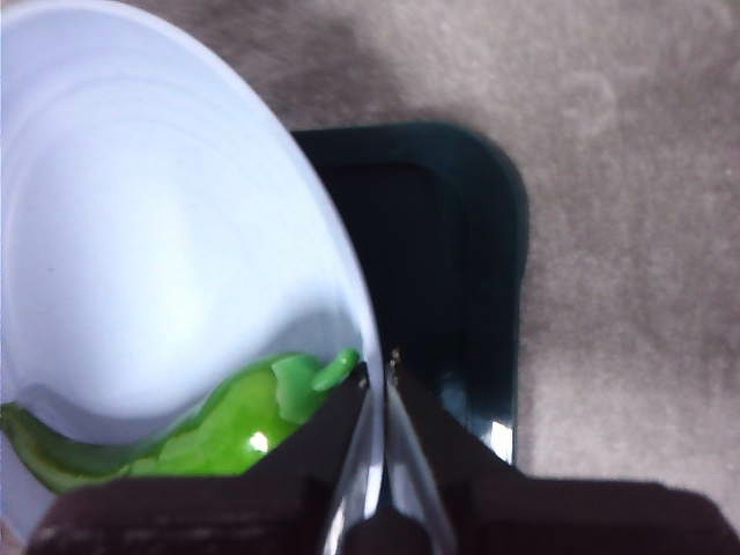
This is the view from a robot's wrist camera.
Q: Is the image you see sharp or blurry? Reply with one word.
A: Blurry
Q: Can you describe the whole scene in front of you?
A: My gripper is at the rim of a white bowl that has a shiny green pepper inside it. Beneath the bowl is a dark, rounded-corner tray-like object, and both are on a mottled grey-brown surface.
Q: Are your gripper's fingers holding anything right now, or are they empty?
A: They are closed around the rim of a white bowl.
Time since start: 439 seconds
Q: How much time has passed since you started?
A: 439 seconds
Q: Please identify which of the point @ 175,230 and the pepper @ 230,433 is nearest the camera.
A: pepper
